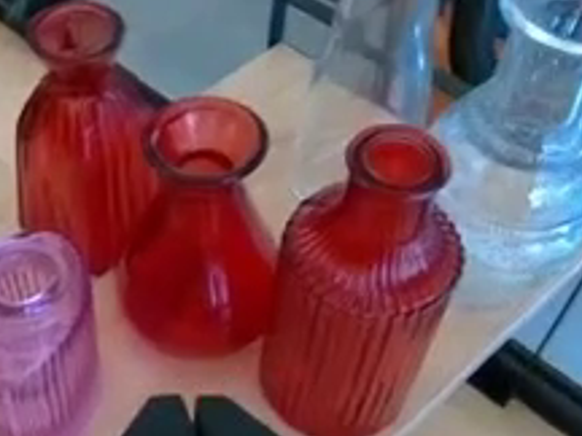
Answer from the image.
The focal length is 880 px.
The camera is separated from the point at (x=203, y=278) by 0.327 metres.
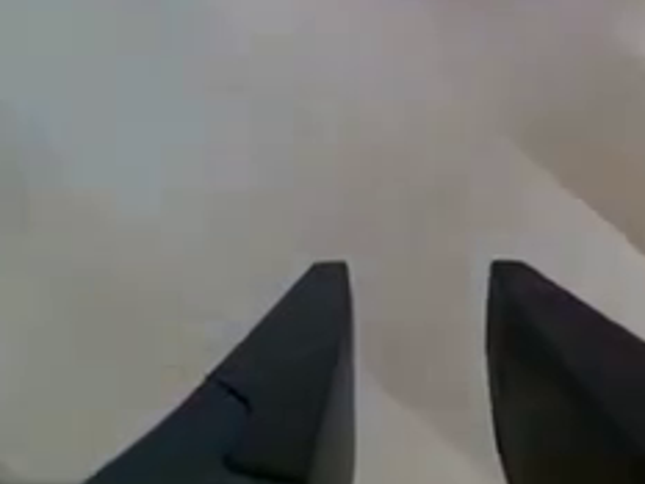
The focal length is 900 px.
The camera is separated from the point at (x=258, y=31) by 0.317 metres.
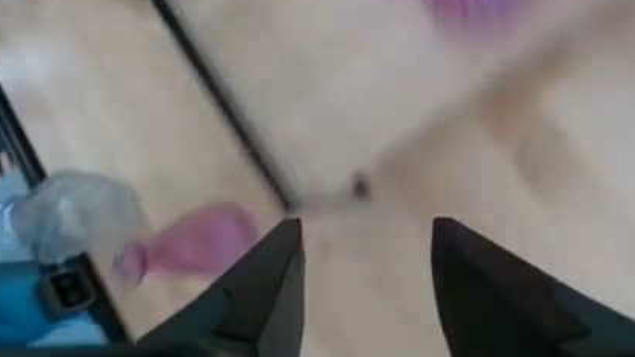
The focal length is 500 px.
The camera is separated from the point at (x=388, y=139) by 0.295 metres.
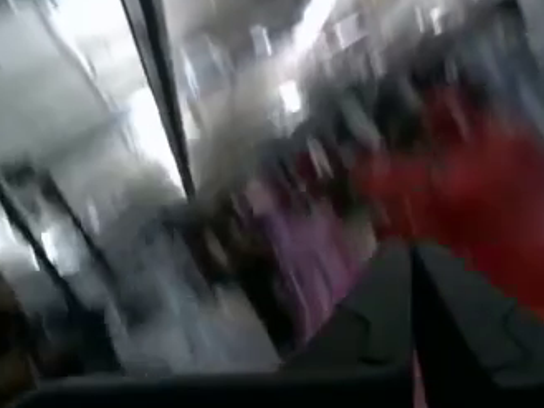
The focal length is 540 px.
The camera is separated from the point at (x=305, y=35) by 2.630 metres.
